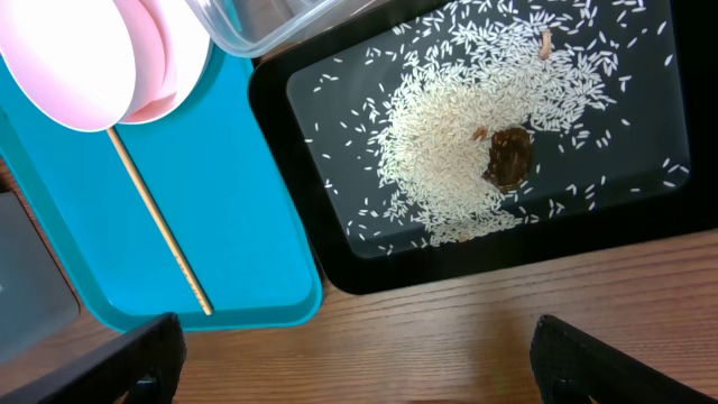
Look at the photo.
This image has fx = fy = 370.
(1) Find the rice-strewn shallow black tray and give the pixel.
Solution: <650, 202>
